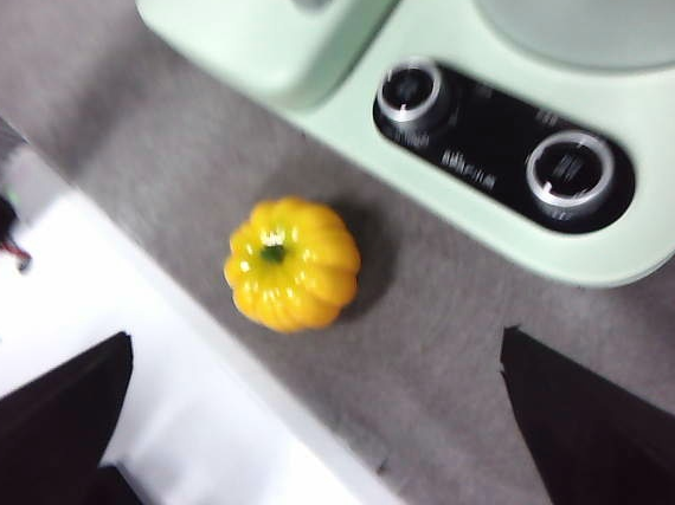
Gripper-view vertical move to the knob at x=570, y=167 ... Up.
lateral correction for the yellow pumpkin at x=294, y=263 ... Left.
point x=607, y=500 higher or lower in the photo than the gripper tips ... Lower.
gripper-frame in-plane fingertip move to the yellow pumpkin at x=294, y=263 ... 0.012 m to the left, 0.060 m down.
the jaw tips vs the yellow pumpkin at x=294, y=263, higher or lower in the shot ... Lower.
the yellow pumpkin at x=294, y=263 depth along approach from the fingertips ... 0.168 m.
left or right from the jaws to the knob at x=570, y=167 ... Right.
